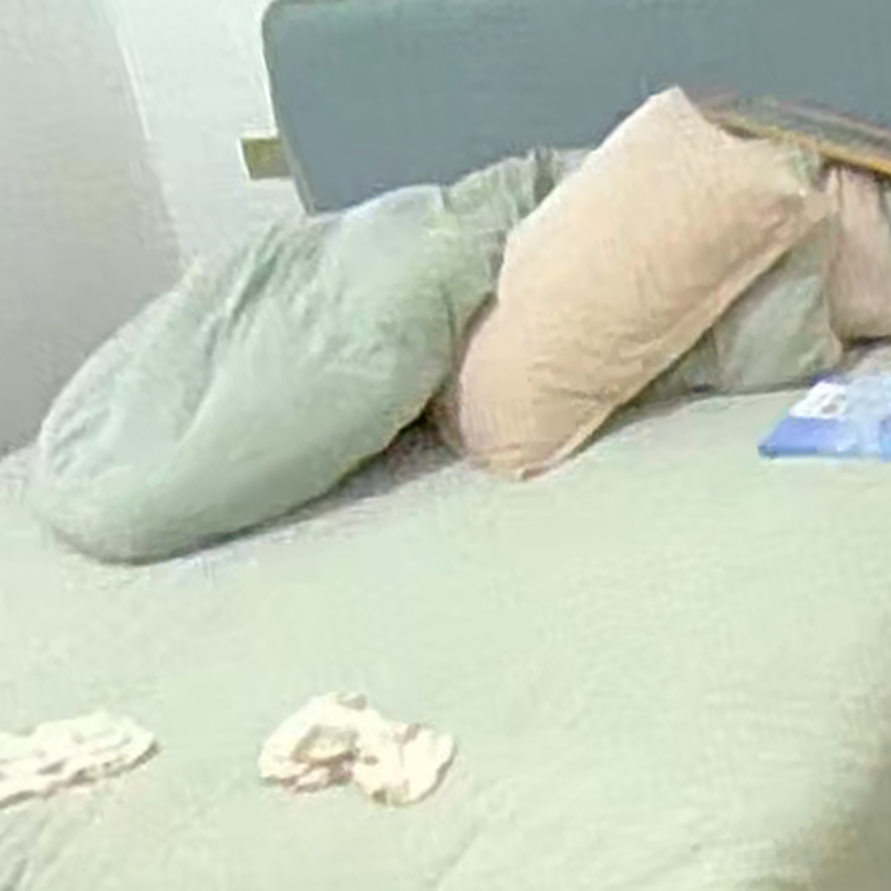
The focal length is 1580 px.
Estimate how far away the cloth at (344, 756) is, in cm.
160.2
